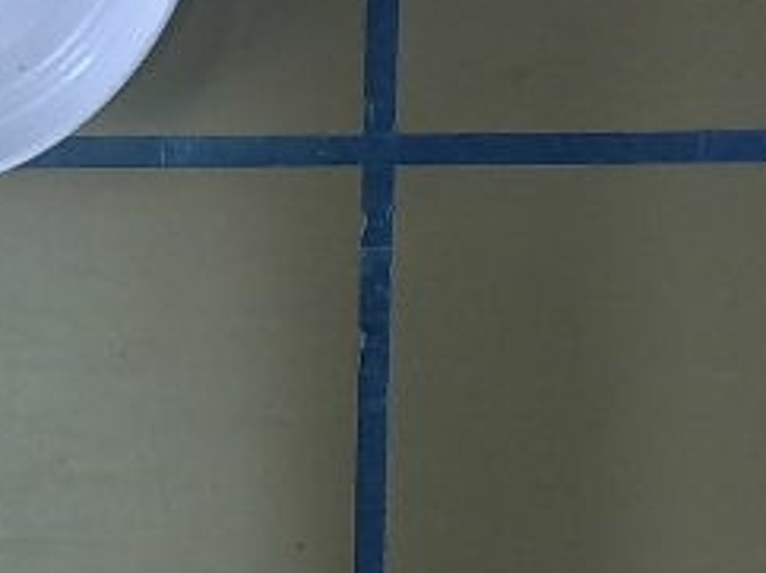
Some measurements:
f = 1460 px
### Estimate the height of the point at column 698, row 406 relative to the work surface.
roughly 0.0 inches

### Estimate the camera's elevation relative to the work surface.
roughly 17.5 inches

